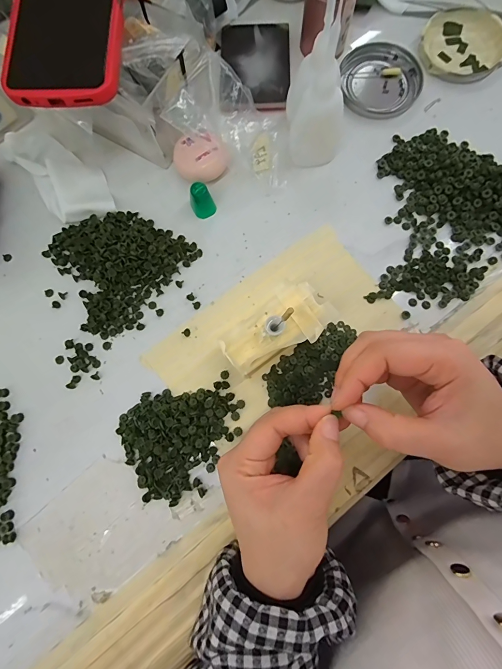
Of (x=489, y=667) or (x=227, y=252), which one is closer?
(x=489, y=667)

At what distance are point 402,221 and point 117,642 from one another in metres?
0.40

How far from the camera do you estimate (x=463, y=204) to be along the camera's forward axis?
29.1cm

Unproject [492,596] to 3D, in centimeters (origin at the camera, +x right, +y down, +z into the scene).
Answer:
(13.8, 14.9, 19.0)

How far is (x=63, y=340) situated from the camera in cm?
28.5

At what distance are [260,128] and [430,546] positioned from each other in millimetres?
381

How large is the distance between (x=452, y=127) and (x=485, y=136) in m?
0.03

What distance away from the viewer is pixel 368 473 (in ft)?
0.86

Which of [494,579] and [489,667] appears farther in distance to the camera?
[494,579]

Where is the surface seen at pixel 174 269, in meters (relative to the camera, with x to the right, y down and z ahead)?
(-0.068, -0.058, 0.295)

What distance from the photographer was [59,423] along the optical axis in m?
0.28

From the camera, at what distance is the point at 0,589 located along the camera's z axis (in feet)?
0.84

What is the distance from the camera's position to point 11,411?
0.28 meters

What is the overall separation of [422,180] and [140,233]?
25.6 cm

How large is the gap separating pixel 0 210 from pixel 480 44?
495 millimetres

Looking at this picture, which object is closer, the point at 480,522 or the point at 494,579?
the point at 494,579

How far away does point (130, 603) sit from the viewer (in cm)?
24.6

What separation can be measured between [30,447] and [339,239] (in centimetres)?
31.7

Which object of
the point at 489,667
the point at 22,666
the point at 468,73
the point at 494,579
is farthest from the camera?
the point at 468,73

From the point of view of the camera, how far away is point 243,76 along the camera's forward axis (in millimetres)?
325

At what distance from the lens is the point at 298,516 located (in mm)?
188

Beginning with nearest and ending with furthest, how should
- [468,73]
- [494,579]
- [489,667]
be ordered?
[489,667]
[494,579]
[468,73]

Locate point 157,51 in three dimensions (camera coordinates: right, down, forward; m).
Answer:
(-0.075, -0.226, 0.265)
